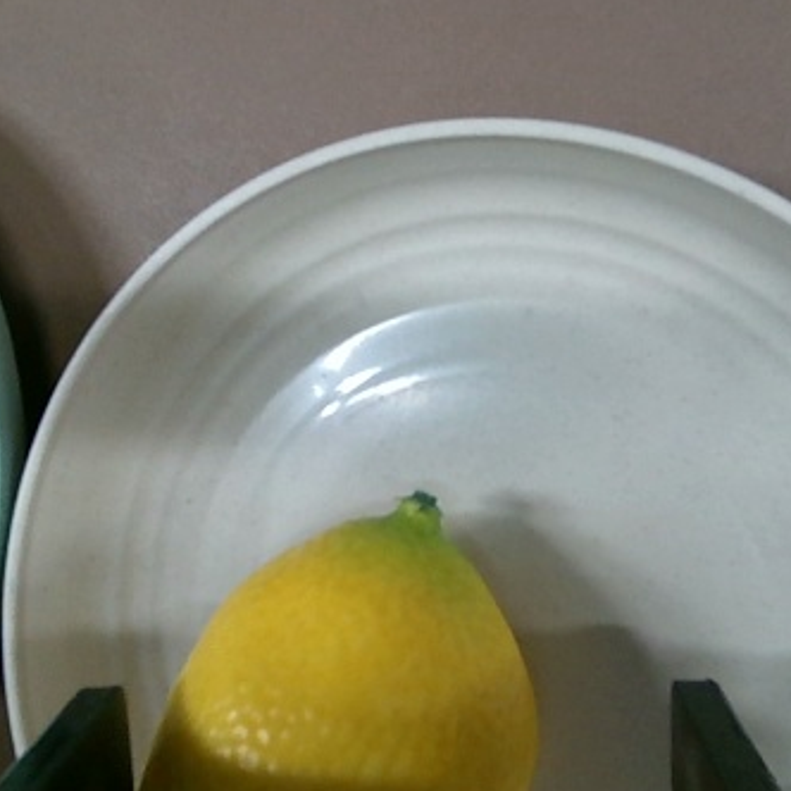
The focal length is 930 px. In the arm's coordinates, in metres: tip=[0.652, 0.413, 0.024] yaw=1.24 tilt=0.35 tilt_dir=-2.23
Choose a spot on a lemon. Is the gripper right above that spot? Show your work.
Lemon: pixel (344, 761)
Spot straight below the gripper: (402, 696)
Gap right in the picture ~ 0.005 m (measured parallel to the ground, though from here the point appears left of the landing spot)
Gap up in the picture ~ 0.003 m
Picture right, in the arm's axes = (cos(yaw), sin(yaw)) = (cos(1.24), sin(1.24)) = (0.325, 0.946)
Picture up, in the arm's axes = (-sin(yaw), cos(yaw)) = (-0.946, 0.325)
Move = gap right * picture right + gap up * picture up = 0.005 * (0.325, 0.946) + 0.003 * (-0.946, 0.325) = (-0.001, 0.006) m
Goal = tip + move = (0.652, 0.413) + (-0.001, 0.006) = (0.651, 0.419) m
Length of the move = sqrt((-0.001)**2 + 0.006**2) = 0.006 m
Lined up (within 0.02 m)? 0.006 < 0.02, so yes
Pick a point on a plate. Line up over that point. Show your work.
Plate: pixel (708, 451)
Spot straight below the gripper: (402, 696)
Gap right in the picture ~ 0.053 m
Gap up in the picture ~ 0.043 m
Picture right, in the arm's axes = (cos(yaw), sin(yaw)) = (cos(1.24), sin(1.24)) = (0.325, 0.946)
Picture up, in the arm's axes = (-sin(yaw), cos(yaw)) = (-0.946, 0.325)
Move = gap right * picture right + gap up * picture up = 0.053 * (0.325, 0.946) + 0.043 * (-0.946, 0.325) = (-0.023, 0.064) m
Goal = tip + move = (0.652, 0.413) + (-0.023, 0.064) = (0.629, 0.477) m
Length of the move = sqrt((-0.023)**2 + 0.064**2) = 0.068 m
Lined up already (within 0.02 m)? 0.068 >= 0.02, so no
